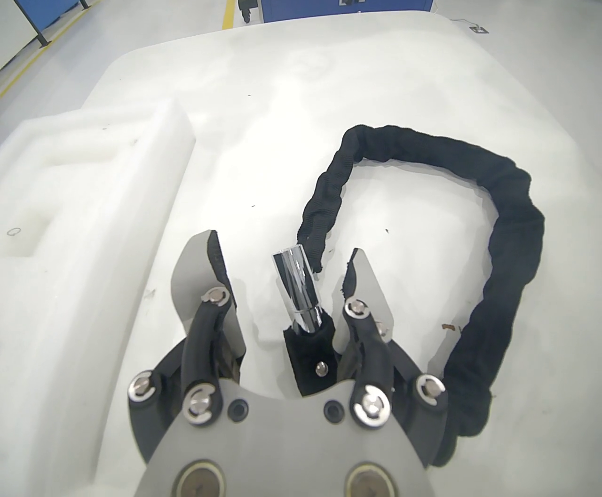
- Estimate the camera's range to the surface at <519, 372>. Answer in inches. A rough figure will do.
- 5 in
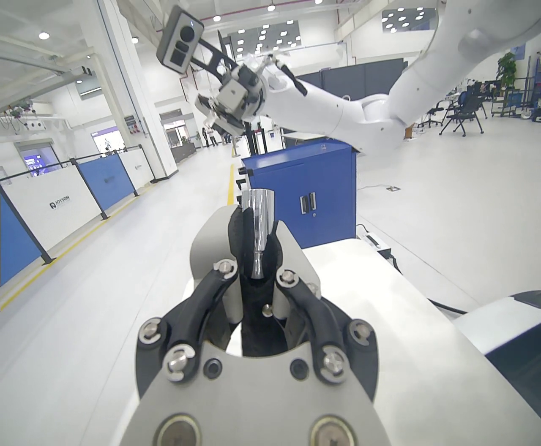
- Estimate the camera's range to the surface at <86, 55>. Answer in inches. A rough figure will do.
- 156 in
